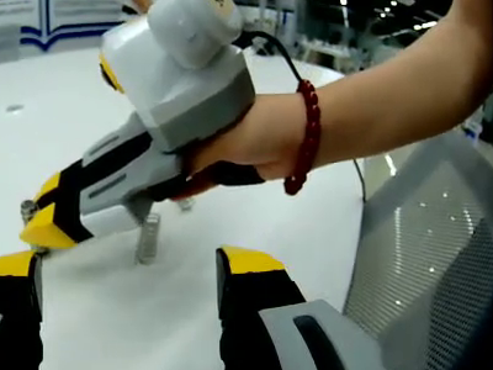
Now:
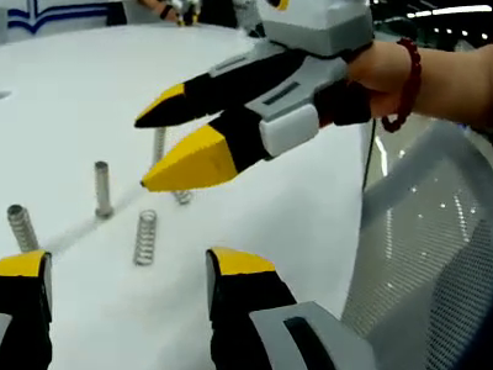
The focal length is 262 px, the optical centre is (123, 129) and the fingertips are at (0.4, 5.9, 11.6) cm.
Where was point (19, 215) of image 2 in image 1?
[31, 209]
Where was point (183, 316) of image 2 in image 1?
[185, 314]
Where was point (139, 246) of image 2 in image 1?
[142, 246]
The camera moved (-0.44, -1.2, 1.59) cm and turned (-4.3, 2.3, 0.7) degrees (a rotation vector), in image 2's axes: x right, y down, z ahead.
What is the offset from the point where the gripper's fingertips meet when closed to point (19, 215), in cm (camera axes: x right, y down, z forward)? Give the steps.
Same point in image 1: (31, 209)
Lens distortion: large, but it has little effect on this depth
Without the rotation = (31, 209) rotated by (4.3, -2.3, -0.7) degrees = (22, 190)
Disparity in y = 190 - 215 = -25 px
Pixels from centre = 190 - 129 = 61 px
Depth = (focal length * move down - pixels from centre * move ahead) / disparity = (262 * (-1.2) - 61 * 1.59) / (-25) = (-314.4 - 96.99) / (-25) = -411.39 / (-25) = 16.5 cm
Right of the camera ≈ -7.3 cm
Down from the camera ≈ 5.9 cm
Offset = (right, down, depth) - fingertips = (-7.3, 5.9, 16.5) - (0.4, 5.9, 11.6) = (-7.7, 0.0, 4.9) cm
Is that point where the fingertips would close? no
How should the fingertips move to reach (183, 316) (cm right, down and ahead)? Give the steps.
Same point in image 1: (185, 314)
Lens distortion: too large to triangulate
Estimated depth ≈ 14.5 cm
Right of the camera ≈ 4.1 cm
Down from the camera ≈ 13.0 cm
Offset = (right, down, depth) - fingertips = (4.1, 13.0, 14.5) - (0.4, 5.9, 11.6) = (3.7, 7.1, 2.9) cm
Is that point where the fingertips would close? no
